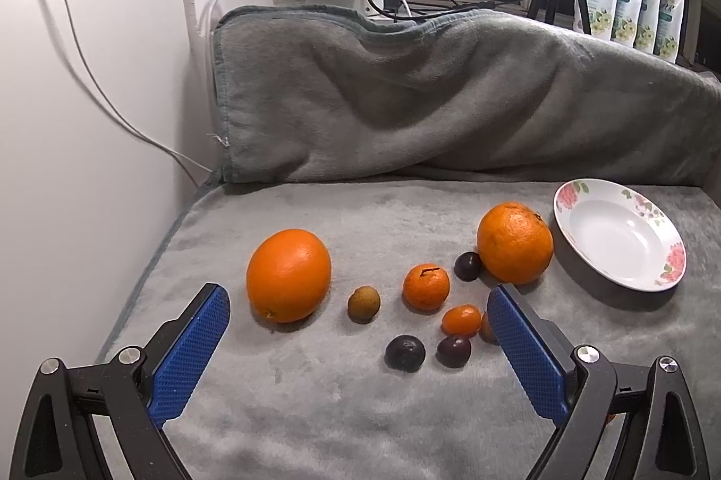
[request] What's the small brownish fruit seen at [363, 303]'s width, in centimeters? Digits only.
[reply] 2.5
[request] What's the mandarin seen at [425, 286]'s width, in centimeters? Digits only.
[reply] 3.6
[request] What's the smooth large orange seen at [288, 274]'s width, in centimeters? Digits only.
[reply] 6.3
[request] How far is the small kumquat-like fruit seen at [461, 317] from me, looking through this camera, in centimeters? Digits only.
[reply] 21.6
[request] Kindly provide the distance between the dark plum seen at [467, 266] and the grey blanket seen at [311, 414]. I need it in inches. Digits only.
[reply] 6.7
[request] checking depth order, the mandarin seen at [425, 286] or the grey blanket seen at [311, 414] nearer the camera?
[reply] grey blanket
